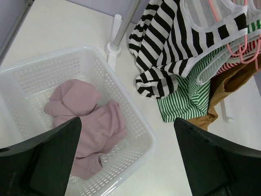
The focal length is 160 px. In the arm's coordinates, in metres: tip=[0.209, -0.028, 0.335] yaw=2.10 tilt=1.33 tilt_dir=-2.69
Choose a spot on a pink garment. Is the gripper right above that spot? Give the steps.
Pink garment: pixel (94, 127)
Where the gripper would land: (93, 154)
Offset right in the image: about -0.005 m
Offset up in the image: about 0.067 m
Image right, in the arm's axes = (cos(yaw), sin(yaw)) = (cos(2.10), sin(2.10)) = (-0.505, 0.863)
Image up, in the arm's axes = (-sin(yaw), cos(yaw)) = (-0.863, -0.505)
Move = offset right * image right + offset up * image up = -0.005 * (-0.505, 0.863) + 0.067 * (-0.863, -0.505) = (-0.055, -0.038) m
Target = tip + move = (0.209, -0.028) + (-0.055, -0.038) = (0.154, -0.066) m
Length of the move = sqrt((-0.055)^2 + (-0.038)^2) = 0.067 m
Lined up (within 0.02 m)? 0.067 >= 0.02, so no
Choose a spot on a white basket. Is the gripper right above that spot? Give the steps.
White basket: pixel (151, 143)
Where the gripper would land: (93, 154)
Offset right in the image: about 0.135 m
Offset up in the image: about 0.030 m
Image right, in the arm's axes = (cos(yaw), sin(yaw)) = (cos(2.10), sin(2.10)) = (-0.505, 0.863)
Image up, in the arm's axes = (-sin(yaw), cos(yaw)) = (-0.863, -0.505)
Move = offset right * image right + offset up * image up = 0.135 * (-0.505, 0.863) + 0.030 * (-0.863, -0.505) = (-0.094, 0.101) m
Target = tip + move = (0.209, -0.028) + (-0.094, 0.101) = (0.115, 0.073) m
Length of the move = sqrt((-0.094)^2 + 0.101^2) = 0.138 m
Lined up (within 0.02 m)? 0.138 >= 0.02, so no
